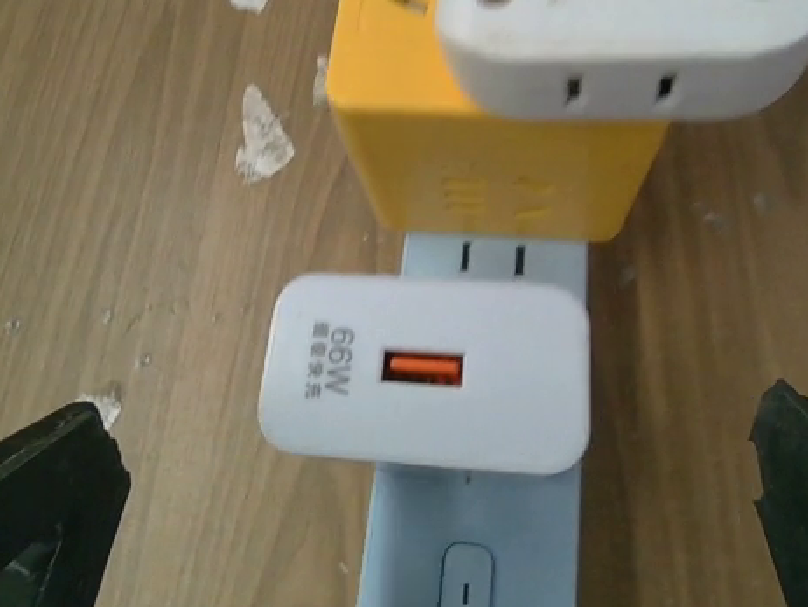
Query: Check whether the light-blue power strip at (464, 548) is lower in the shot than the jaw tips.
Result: Yes.
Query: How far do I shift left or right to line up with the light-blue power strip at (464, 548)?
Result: Right 0.2 in.
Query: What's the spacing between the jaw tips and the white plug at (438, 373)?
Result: 0.4 in.
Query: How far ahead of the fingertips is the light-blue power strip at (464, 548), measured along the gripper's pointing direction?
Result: 0.7 in.
